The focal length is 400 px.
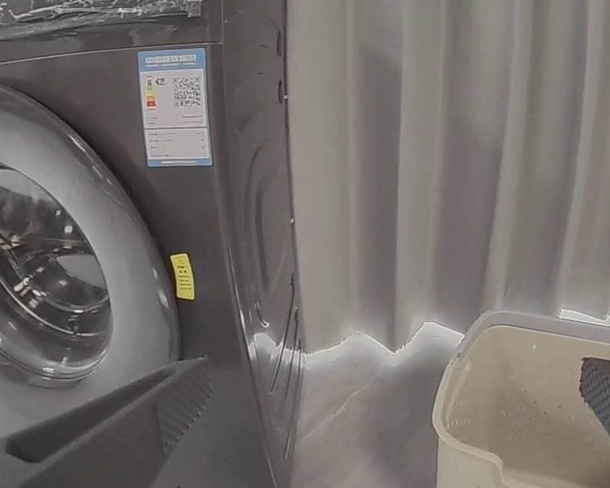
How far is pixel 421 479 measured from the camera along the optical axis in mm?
674

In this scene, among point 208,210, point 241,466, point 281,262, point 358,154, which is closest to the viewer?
point 208,210

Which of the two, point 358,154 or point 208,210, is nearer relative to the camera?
point 208,210

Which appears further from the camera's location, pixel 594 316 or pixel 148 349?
pixel 594 316

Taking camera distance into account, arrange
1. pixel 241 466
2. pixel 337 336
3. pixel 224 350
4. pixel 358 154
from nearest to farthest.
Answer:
pixel 224 350 → pixel 241 466 → pixel 358 154 → pixel 337 336

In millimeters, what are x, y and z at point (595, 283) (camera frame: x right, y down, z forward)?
(750, 135, 894)

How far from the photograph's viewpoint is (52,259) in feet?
1.850

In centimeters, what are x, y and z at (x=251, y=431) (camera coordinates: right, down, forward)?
(-7.8, 25.2, 54.0)

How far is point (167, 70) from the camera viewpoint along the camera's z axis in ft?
1.134

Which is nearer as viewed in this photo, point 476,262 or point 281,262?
point 281,262

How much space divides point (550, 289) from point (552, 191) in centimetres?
26.1

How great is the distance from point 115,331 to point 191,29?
0.362 metres

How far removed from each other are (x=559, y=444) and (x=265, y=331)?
1.660 ft

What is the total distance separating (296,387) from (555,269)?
653mm

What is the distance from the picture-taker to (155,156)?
38.4 cm

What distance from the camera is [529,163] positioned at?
782 mm

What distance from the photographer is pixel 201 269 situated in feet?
1.426

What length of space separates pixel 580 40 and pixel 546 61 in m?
0.088

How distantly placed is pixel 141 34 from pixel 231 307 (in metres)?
0.290

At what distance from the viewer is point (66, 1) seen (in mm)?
320

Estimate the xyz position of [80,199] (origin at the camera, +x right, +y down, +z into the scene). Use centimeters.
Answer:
(-24.3, -3.9, 41.7)

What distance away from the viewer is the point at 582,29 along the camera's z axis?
61.4 centimetres

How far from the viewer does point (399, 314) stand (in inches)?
36.77
